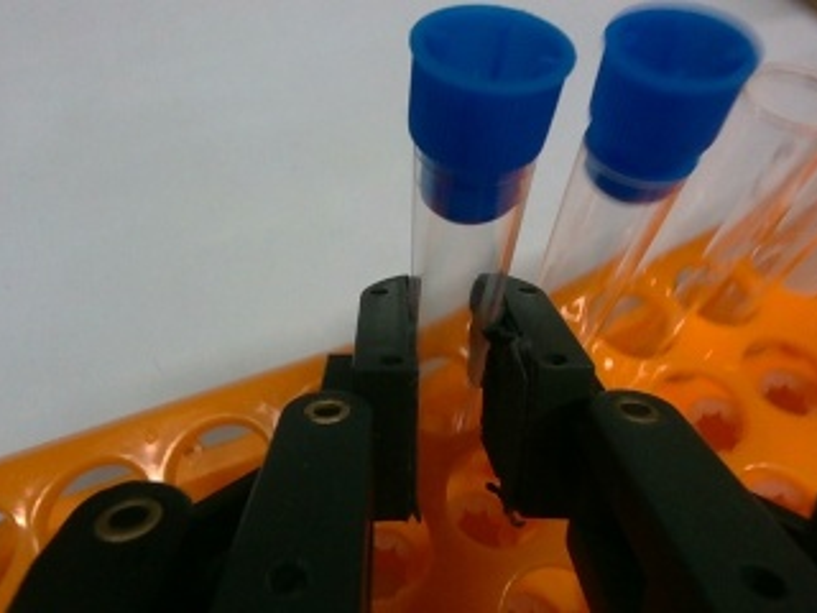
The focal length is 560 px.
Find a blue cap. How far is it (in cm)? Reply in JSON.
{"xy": [496, 57], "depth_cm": 6.1}
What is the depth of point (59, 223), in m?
0.198
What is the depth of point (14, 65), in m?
0.252
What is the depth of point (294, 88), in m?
0.244
